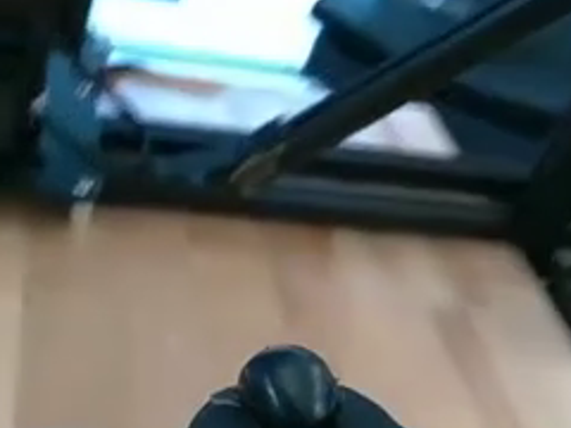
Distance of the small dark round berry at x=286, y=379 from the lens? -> 4.0 in
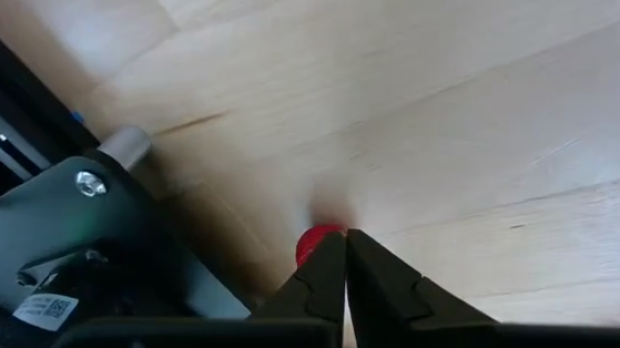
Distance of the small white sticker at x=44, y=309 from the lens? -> 4.7 in
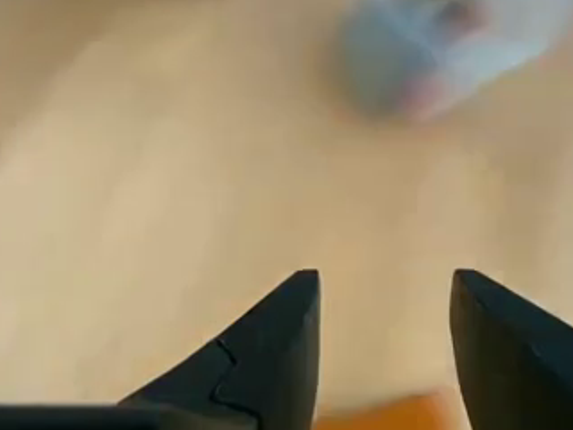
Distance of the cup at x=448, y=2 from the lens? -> 12.7 in
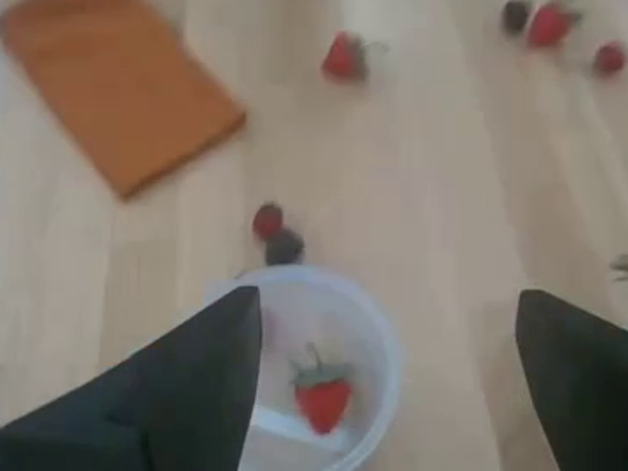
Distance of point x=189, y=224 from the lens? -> 15.9 in
